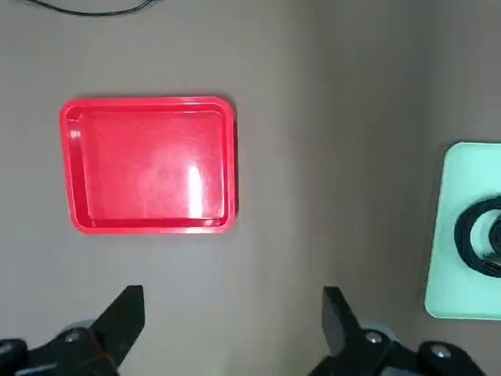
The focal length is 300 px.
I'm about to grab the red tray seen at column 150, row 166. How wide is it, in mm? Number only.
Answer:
338
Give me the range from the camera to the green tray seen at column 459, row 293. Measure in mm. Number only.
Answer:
659
